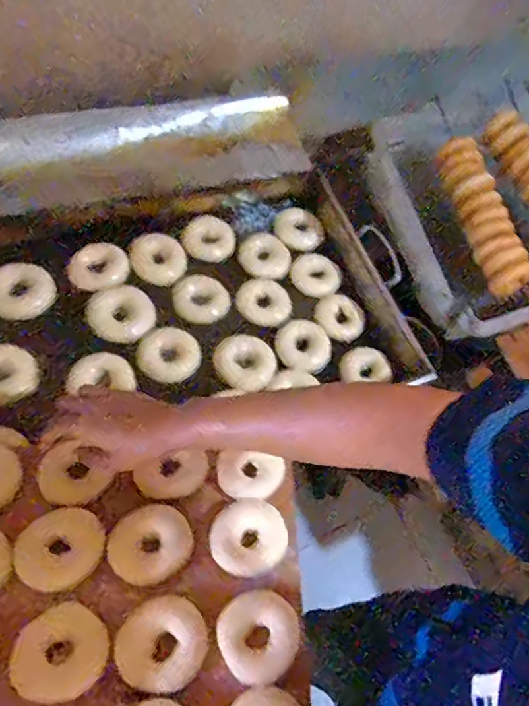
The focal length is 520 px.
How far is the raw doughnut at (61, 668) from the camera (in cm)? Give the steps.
Opposite edges: (63, 601), (63, 703)
Physical size ≈ 10.5 cm
Apparent size = 703 − 601 = 102 px
Distance from the camera = focal length × physical size ÷ apparent size = 520 × 10.5 ÷ 102 = 53.5 cm
